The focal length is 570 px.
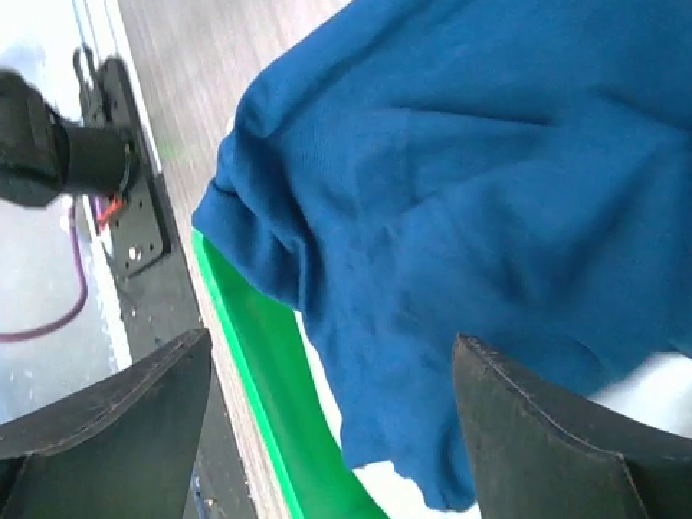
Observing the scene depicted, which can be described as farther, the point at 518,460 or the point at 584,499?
the point at 518,460

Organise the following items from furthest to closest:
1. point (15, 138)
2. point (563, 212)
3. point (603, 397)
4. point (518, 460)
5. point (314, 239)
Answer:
1. point (15, 138)
2. point (314, 239)
3. point (603, 397)
4. point (563, 212)
5. point (518, 460)

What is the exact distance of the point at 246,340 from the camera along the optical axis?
13.54 inches

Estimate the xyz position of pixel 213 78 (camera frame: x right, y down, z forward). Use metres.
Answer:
(-0.102, -0.140, 0.429)

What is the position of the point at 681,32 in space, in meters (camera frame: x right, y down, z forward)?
(0.106, -0.072, 0.175)

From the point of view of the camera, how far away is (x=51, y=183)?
1.405 feet

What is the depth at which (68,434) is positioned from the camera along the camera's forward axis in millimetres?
77

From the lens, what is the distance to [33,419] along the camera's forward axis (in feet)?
0.284

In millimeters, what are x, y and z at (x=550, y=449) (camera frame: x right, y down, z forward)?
(29, 27, 81)

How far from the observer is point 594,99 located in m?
0.178

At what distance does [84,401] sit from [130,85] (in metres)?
0.463

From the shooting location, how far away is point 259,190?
270 millimetres

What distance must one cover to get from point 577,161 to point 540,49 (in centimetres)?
5.2

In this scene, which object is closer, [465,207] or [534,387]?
[534,387]

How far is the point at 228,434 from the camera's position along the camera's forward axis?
1.428 ft

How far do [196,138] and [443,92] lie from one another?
0.279 m

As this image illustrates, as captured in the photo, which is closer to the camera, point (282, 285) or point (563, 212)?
point (563, 212)

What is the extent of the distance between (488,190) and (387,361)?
8.4 cm

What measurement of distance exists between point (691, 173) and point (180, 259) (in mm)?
383

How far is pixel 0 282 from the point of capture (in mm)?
667

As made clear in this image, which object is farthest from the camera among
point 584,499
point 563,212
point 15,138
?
point 15,138

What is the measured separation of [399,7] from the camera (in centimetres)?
20.9
